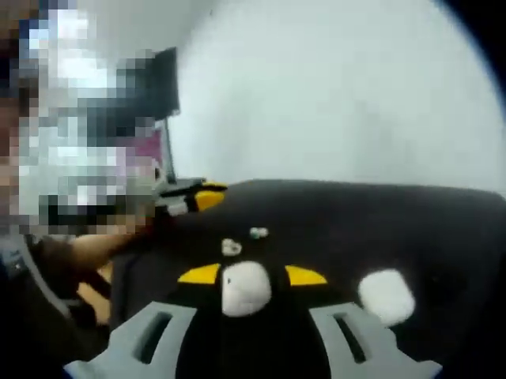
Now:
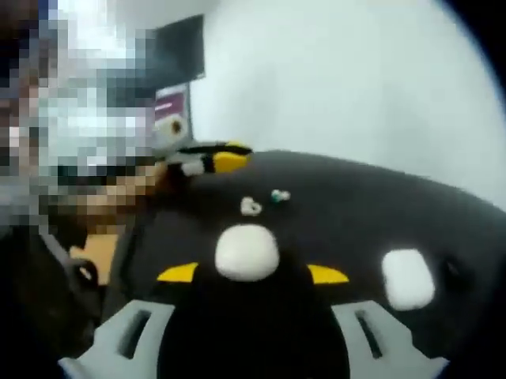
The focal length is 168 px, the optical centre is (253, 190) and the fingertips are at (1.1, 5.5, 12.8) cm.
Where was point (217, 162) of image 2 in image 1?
[199, 200]
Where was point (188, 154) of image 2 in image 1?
[171, 197]
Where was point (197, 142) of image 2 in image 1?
[177, 184]
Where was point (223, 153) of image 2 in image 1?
[203, 192]
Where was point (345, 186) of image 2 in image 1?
[321, 213]
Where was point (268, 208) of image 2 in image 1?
[248, 246]
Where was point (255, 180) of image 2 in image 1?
[233, 212]
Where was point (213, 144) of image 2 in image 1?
[191, 185]
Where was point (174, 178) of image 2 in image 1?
[159, 218]
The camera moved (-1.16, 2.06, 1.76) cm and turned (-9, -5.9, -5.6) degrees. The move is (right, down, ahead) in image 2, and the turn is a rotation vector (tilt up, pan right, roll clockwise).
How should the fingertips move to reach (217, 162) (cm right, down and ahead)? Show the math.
In image 1: (199, 200)
Lens distortion: too large to triangulate
Depth by eye: about 24.0 cm
Right of the camera: about -5.3 cm
Down from the camera: about -4.2 cm
Offset = (right, down, depth) - fingertips = (-5.3, -4.2, 24.0) - (1.1, 5.5, 12.8) = (-6.4, -9.7, 11.2) cm
If I closed now, would that point be between the fingertips? no
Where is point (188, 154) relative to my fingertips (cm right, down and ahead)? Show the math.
In image 1: (171, 197)
Lens distortion: too large to triangulate
Depth by eye: about 26.0 cm
Right of the camera: about -10.8 cm
Down from the camera: about -6.0 cm
Offset = (right, down, depth) - fingertips = (-10.8, -6.0, 26.0) - (1.1, 5.5, 12.8) = (-11.9, -11.5, 13.2) cm
If I closed now, would that point be between the fingertips? no
